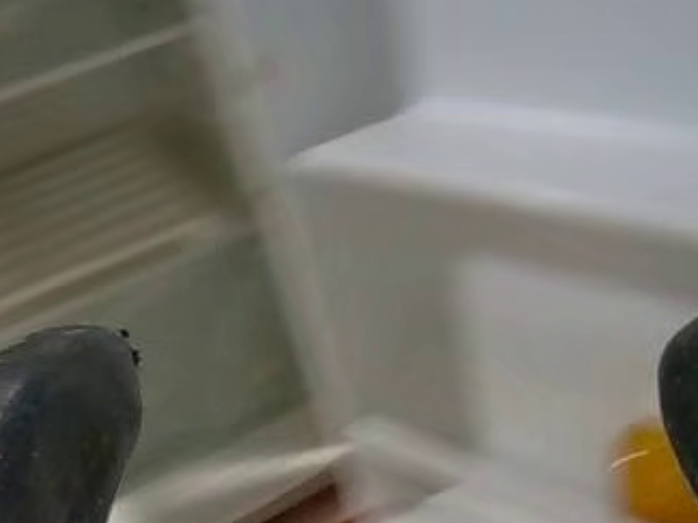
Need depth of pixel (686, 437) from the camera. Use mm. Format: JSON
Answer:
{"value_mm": 95}
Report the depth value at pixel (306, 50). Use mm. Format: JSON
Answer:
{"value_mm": 469}
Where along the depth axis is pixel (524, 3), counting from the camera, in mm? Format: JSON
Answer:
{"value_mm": 426}
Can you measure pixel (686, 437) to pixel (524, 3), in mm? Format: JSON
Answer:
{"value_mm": 363}
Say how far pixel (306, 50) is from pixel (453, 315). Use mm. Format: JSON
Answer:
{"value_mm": 212}
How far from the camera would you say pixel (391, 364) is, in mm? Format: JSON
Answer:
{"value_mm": 591}
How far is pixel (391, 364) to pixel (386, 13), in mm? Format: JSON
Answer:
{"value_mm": 232}
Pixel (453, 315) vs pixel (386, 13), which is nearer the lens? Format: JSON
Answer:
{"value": "pixel (386, 13)"}
